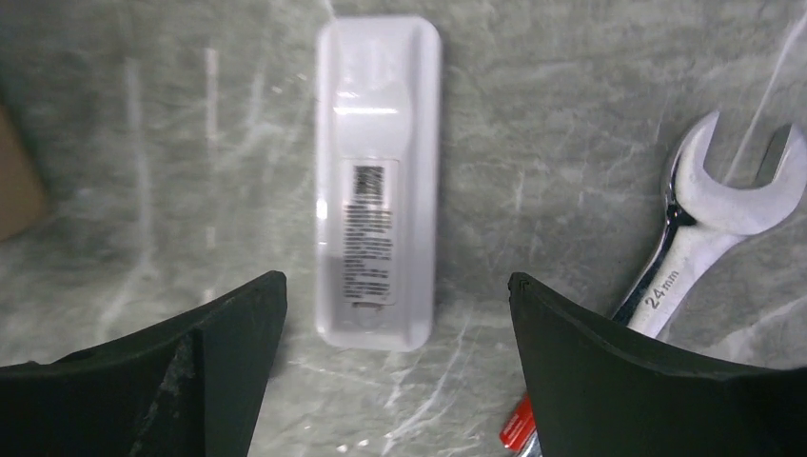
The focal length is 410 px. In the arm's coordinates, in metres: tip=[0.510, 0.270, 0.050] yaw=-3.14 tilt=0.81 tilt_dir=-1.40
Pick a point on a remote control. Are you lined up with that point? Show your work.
Remote control: at (378, 182)
Where the gripper would land, going straight down: (403, 270)
Error right in the picture ≈ -0.009 m
Error up in the picture ≈ 0.035 m
Picture right, in the arm's axes = (cos(yaw), sin(yaw)) = (cos(-3.14), sin(-3.14)) = (-1.000, -0.002)
Picture up, in the arm's axes = (-sin(yaw), cos(yaw)) = (0.002, -1.000)
Move = error right × picture right + error up × picture up = -0.009 × (-1.000, -0.002) + 0.035 × (0.002, -1.000) = (0.009, -0.035) m
Target = tip + move = (0.510, 0.270) + (0.009, -0.035) = (0.519, 0.235) m
Length of the move = √(0.009² + (-0.035)²) = 0.036 m
Lined up (within 0.02 m)? 0.036 ≥ 0.02, so no
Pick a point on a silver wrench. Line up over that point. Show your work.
Silver wrench: at (705, 219)
Where the gripper would land, going straight down: (403, 270)
Error right in the picture ≈ 0.115 m
Error up in the picture ≈ 0.021 m
Picture right, in the arm's axes = (cos(yaw), sin(yaw)) = (cos(-3.14), sin(-3.14)) = (-1.000, -0.002)
Picture up, in the arm's axes = (-sin(yaw), cos(yaw)) = (0.002, -1.000)
Move = error right × picture right + error up × picture up = 0.115 × (-1.000, -0.002) + 0.021 × (0.002, -1.000) = (-0.115, -0.021) m
Target = tip + move = (0.510, 0.270) + (-0.115, -0.021) = (0.395, 0.249) m
Length of the move = √((-0.115)² + (-0.021)²) = 0.117 m
Lined up to begin with (within 0.02 m)? 0.117 ≥ 0.02, so no
